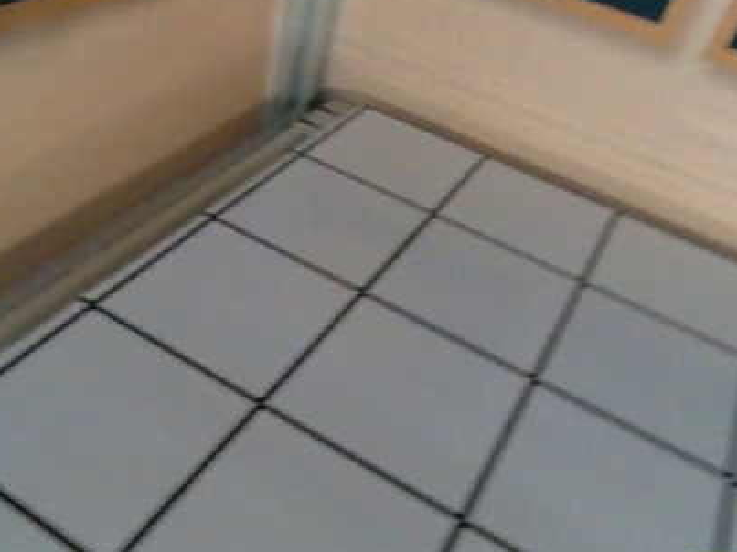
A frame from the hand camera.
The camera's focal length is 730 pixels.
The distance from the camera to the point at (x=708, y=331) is 434 millimetres.
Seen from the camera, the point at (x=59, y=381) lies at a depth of 302 millimetres.
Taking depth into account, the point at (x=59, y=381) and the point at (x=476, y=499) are 186 millimetres apart.
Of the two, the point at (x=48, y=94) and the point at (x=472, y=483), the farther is the point at (x=48, y=94).
